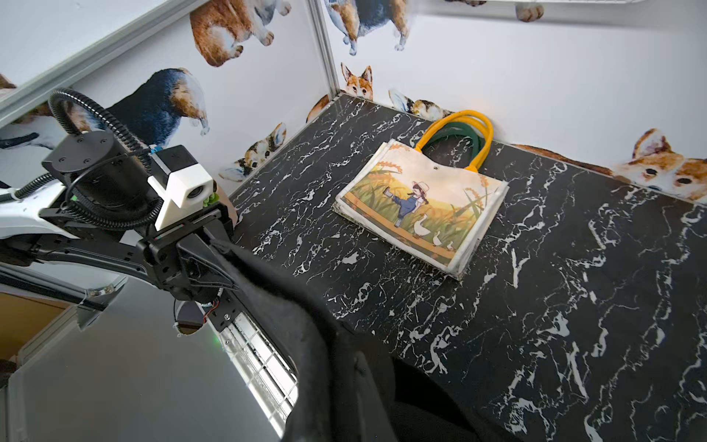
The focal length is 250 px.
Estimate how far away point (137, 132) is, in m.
0.63
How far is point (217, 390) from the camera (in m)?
0.50
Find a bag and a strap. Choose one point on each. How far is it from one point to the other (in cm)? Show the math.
Bag: pixel (425, 204), depth ≈ 59.6 cm
Strap: pixel (460, 117), depth ≈ 68.7 cm
Gap across the image ≈ 26.7 cm
Depth gap = 68.7 − 59.6 = 9.1 cm
Total distance = √(gap across the image² + depth gap²) = √(26.7² + 9.1²) = 28.2 cm
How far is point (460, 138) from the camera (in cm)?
70.1
